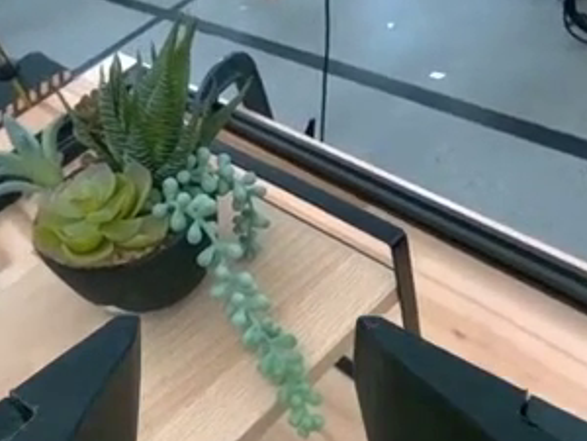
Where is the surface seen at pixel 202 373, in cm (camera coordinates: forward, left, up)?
(31.9, 4.6, -7.7)

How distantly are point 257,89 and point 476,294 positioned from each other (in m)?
0.416

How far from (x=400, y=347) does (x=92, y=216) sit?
0.241 metres

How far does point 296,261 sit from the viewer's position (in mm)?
360

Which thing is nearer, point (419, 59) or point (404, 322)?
point (404, 322)

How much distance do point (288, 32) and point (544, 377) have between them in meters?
2.455

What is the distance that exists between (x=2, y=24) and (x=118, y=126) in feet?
12.749

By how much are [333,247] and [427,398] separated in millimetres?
279

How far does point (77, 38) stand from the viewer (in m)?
3.231

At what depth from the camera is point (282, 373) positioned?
29.8 cm

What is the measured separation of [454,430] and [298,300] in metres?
0.263

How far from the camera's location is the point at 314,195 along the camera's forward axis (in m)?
0.367

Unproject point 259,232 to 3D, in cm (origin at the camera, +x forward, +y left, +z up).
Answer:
(37.9, 2.1, -0.7)

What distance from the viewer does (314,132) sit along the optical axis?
85.69 inches

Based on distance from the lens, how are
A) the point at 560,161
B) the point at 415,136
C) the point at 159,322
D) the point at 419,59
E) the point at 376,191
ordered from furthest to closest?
the point at 419,59 → the point at 415,136 → the point at 560,161 → the point at 376,191 → the point at 159,322

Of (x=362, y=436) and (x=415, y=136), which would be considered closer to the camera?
(x=362, y=436)

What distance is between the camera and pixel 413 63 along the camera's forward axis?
7.729 feet

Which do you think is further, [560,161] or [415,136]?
[415,136]

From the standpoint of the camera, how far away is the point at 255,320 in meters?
0.319

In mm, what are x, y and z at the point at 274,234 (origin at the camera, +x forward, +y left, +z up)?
(378, 12, -8)

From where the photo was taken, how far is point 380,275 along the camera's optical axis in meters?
0.340

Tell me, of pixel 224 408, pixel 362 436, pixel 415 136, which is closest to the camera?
pixel 224 408

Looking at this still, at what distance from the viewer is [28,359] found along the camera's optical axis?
349mm
